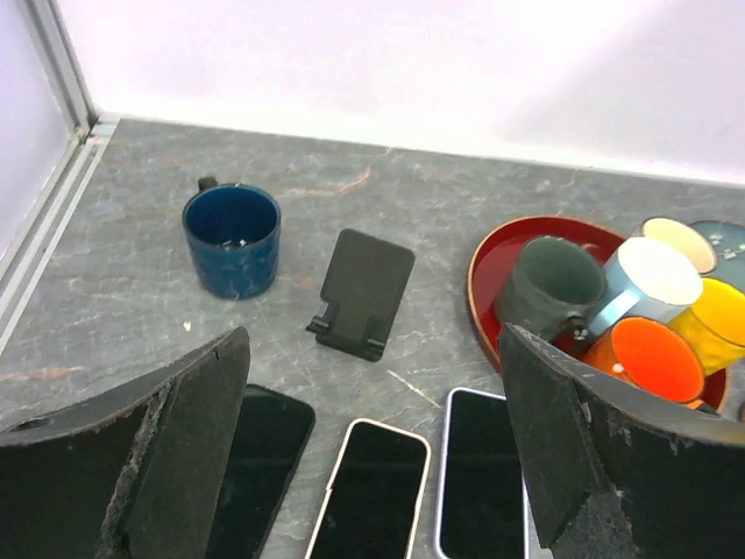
**Can you estimate how wide the phone stand at column 368, row 273 actually is? Use cm. Return JSON.**
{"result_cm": 6.8}

**Give me the depth of the black phone at column 275, row 422. Use cm. Return JSON.**
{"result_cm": 39.2}

**Out of the orange cup at column 640, row 349 and the red tray at column 492, row 261, which one is the farther away? Return JSON.**
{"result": "red tray"}

**Let me know the depth of the phone stand at column 368, row 273. Use cm. Return JSON.**
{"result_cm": 39.3}

